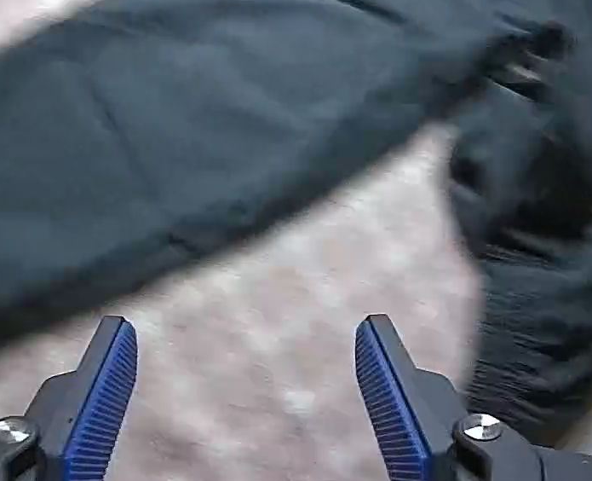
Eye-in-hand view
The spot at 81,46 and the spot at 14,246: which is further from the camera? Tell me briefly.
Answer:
I think the spot at 81,46.
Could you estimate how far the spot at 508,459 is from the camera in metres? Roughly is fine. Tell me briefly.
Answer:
0.07 m, roughly.
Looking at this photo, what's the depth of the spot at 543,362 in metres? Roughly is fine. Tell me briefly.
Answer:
Approximately 0.30 m.
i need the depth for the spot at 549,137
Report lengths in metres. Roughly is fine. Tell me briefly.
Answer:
Close to 0.34 m.
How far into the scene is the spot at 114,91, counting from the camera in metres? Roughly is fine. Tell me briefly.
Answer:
The depth is 0.30 m.
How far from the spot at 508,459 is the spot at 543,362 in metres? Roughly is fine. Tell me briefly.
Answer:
I get 0.27 m.
